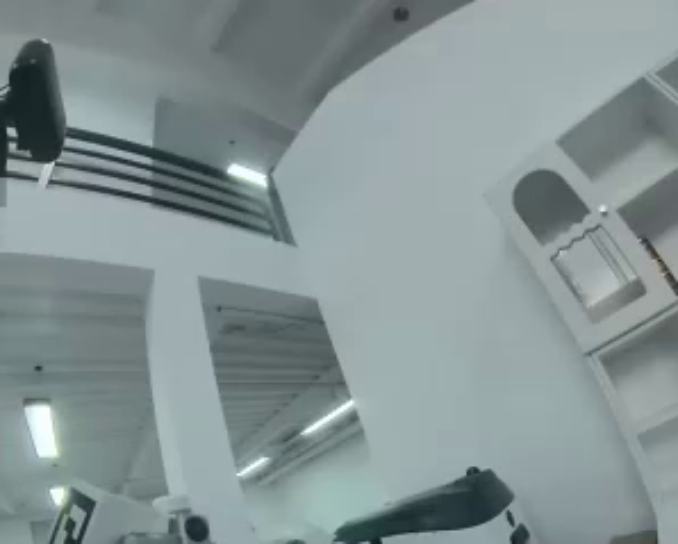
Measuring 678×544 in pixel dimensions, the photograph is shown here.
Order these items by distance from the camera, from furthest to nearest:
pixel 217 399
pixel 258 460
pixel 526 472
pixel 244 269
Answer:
pixel 258 460 > pixel 244 269 > pixel 217 399 > pixel 526 472

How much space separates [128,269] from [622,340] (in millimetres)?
1891

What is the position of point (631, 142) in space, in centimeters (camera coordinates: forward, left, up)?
(105.4, -102.2, 55.1)

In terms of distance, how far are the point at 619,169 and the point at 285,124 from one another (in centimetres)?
407.7

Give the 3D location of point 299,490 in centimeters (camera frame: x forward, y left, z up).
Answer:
(466.4, 69.5, -338.8)

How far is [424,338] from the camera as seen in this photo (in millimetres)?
1536

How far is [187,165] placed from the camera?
2.672 m

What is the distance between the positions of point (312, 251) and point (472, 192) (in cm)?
112.0

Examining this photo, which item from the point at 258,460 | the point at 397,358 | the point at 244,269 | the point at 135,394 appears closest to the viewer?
the point at 397,358

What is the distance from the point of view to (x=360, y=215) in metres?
2.046

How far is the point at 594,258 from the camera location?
0.919 m

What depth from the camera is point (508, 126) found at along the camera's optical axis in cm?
146.3

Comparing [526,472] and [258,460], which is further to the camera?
[258,460]

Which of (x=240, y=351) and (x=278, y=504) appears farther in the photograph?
(x=278, y=504)

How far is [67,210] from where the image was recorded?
1.479 m

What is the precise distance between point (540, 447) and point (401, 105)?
6.167ft

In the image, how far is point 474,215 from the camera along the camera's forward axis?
1.494 meters

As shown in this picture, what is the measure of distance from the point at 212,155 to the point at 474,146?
3604 mm

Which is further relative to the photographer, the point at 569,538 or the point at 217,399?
the point at 217,399

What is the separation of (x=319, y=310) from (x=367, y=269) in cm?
54.1

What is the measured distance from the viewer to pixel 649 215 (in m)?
0.919

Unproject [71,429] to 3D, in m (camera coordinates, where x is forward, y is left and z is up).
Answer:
(2.572, 2.564, -1.266)

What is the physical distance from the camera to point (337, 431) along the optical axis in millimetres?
4195
